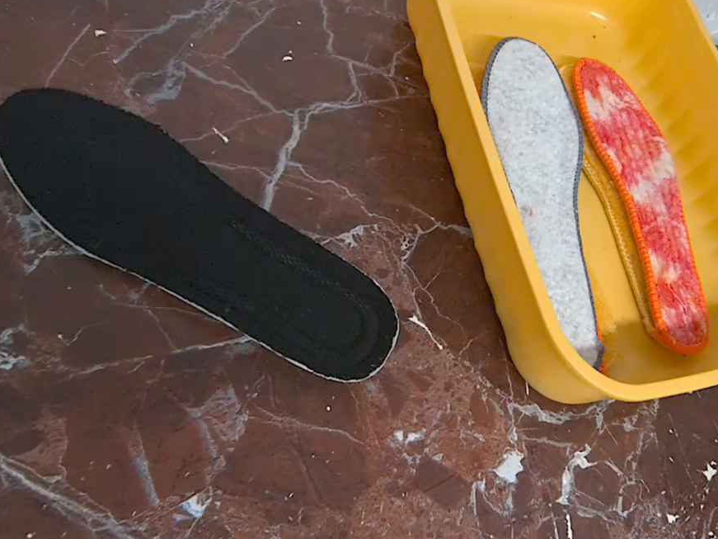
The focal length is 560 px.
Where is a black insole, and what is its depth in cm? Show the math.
Position in the image: (105, 177)
Endpoints: (160, 286), (223, 182)
Span in pixels = sqrt((223 - 160)^2 + (286 - 182)^2) = 122 px
True span ≈ 6.7 cm
Depth = focal length * true span / span in pixels = 560 * 6.7 / 122 = 30.8 cm
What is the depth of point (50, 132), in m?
0.295
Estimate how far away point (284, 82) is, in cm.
37.2
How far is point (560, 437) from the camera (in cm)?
35.1
